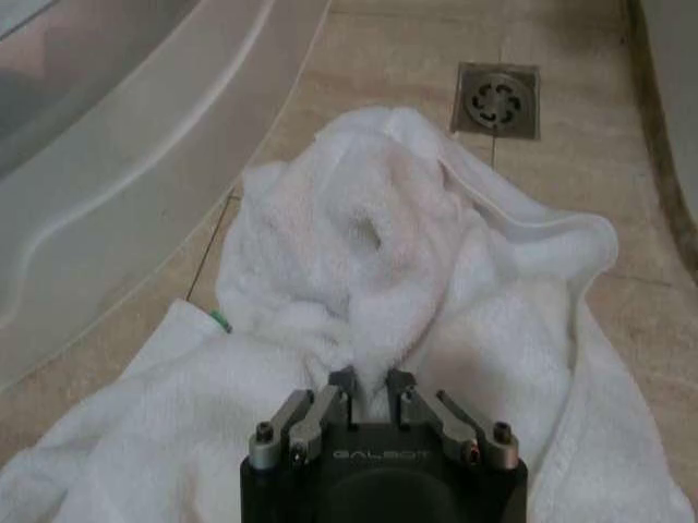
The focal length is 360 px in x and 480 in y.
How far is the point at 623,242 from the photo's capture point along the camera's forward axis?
29.1 cm

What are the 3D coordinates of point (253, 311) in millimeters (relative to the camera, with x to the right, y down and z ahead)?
(-78, 25, 277)

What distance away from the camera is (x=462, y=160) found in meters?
0.310

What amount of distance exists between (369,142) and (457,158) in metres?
0.111

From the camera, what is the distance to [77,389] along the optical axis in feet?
0.955

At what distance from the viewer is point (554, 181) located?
32.3 cm

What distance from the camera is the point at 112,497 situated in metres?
0.192

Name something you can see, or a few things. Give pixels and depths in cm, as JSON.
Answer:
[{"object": "towel", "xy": [360, 239], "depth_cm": 21.4}]

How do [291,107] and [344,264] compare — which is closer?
[344,264]

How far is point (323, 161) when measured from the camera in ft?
0.751

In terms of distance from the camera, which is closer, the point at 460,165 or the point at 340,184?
the point at 340,184

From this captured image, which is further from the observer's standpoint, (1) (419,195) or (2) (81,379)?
(2) (81,379)

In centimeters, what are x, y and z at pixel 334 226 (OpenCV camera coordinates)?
(-1.2, -2.0, 22.0)

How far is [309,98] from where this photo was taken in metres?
0.400

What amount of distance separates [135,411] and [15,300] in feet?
0.443

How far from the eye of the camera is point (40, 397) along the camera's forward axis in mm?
290

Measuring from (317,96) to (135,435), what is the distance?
30.6cm

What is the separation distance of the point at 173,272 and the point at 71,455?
13.0 cm
